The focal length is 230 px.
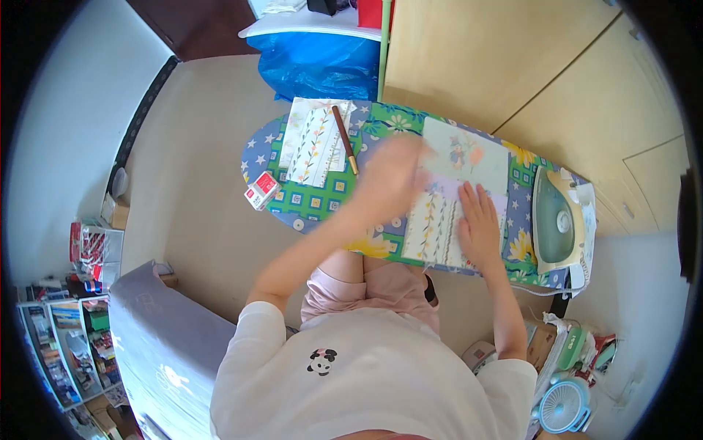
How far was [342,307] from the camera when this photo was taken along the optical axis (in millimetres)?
502

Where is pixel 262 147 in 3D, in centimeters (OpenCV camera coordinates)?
(-16.9, -14.9, 39.0)

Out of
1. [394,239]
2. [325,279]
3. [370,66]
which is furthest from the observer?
[370,66]

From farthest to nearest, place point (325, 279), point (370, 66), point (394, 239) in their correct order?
point (370, 66) > point (325, 279) > point (394, 239)

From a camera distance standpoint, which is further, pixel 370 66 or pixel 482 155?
pixel 370 66

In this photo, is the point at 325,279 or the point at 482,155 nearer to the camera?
the point at 482,155

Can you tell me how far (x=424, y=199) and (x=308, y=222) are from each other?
0.206m

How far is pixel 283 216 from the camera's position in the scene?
1.248ft

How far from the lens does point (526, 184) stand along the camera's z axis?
384 mm

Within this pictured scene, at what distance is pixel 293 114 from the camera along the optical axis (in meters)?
0.385

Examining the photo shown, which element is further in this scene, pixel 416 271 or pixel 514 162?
pixel 416 271

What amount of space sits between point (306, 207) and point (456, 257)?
28.3 centimetres

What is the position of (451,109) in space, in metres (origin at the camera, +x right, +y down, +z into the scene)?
(0.233, -0.269, 0.437)

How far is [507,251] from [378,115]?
37.6cm

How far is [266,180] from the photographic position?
360mm

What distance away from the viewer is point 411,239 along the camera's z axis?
379 mm

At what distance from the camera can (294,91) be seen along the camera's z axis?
2.447ft

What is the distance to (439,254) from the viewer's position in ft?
1.240

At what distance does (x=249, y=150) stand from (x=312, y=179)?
147 millimetres

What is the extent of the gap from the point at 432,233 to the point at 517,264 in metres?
0.214

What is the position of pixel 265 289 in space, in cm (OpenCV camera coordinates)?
(-13.5, 10.1, 32.7)

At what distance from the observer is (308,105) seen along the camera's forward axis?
38.7cm

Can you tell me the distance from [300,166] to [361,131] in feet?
0.423
